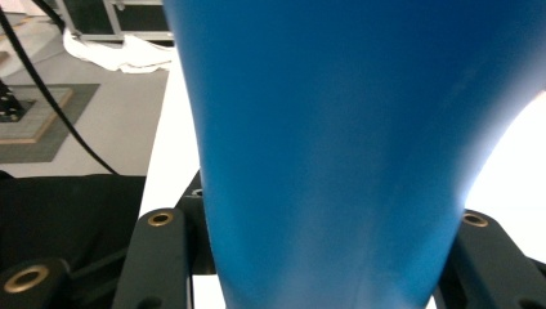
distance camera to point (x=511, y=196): 26cm
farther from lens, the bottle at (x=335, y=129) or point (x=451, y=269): point (x=451, y=269)
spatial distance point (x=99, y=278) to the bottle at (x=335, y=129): 6cm
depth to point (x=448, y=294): 7cm
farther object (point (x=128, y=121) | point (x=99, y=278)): point (x=128, y=121)
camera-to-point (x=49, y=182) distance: 38cm
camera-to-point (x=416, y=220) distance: 5cm
